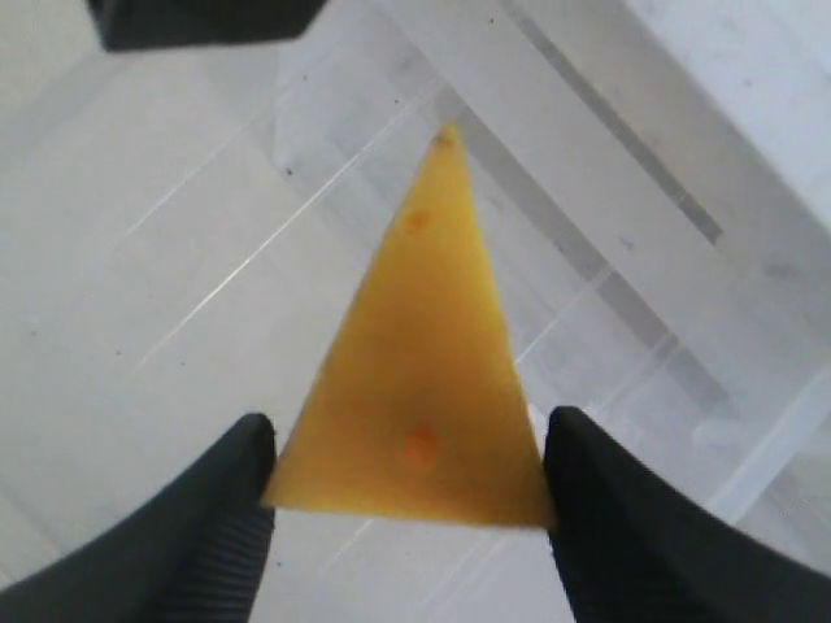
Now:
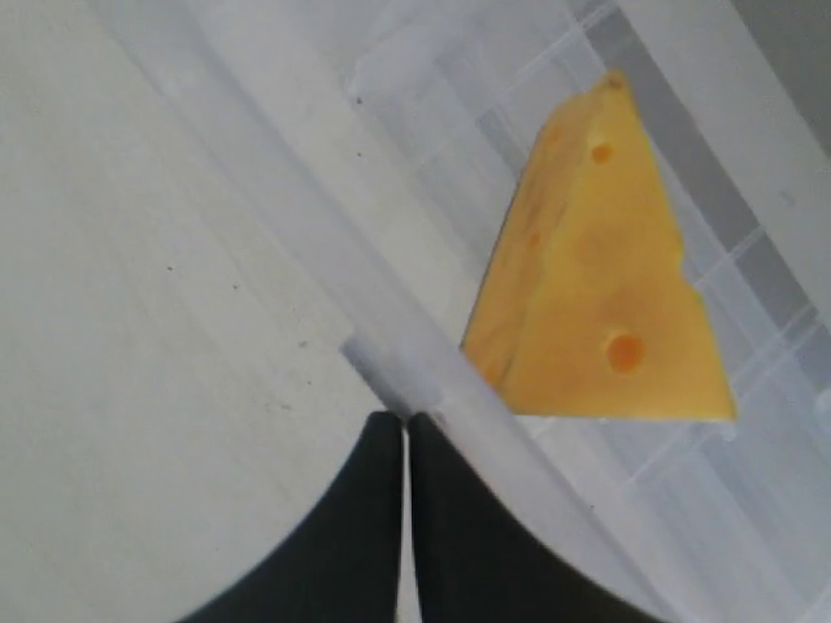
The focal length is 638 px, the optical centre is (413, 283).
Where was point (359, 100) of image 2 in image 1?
[288, 171]
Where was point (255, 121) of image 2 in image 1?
[196, 205]
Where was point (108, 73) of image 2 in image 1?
[56, 182]
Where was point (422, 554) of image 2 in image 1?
on the gripper
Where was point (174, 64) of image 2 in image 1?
[116, 164]
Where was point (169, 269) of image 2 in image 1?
[126, 354]
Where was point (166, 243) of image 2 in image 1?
[122, 330]
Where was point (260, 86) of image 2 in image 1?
[198, 172]
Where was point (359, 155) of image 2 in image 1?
[298, 223]
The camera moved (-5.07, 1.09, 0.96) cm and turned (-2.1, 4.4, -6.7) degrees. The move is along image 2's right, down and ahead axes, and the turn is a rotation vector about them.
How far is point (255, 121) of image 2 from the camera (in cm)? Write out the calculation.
Match in image 1: (196, 205)
Lens distortion: small
Corrected for the turn = (196, 205) rotated by (2.1, -4.4, 6.7) degrees = (151, 150)
Parallax in x = 151 - 255 = -104 px
Pixels from centre = 151 - 413 = -262 px
Depth = (focal length × move right - pixels from centre × move ahead) / parallax = (638 × (-5.07) - (-262) × 0.96) / (-104) = (-3234.66 - (-251.52)) / (-104) = -2983.14 / (-104) = 28.7 cm
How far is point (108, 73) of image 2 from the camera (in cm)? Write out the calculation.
Match in image 1: (56, 182)
Lens distortion: small
Corrected for the turn = (56, 182) rotated by (2.1, -4.4, 6.7) degrees = (2, 106)
Parallax in x = 2 - 108 = -106 px
Pixels from centre = 2 - 413 = -411 px
Depth = (focal length × move right - pixels from centre × move ahead) / parallax = (638 × (-5.07) - (-411) × 0.96) / (-106) = (-3234.66 - (-394.56)) / (-106) = -2840.1 / (-106) = 26.8 cm
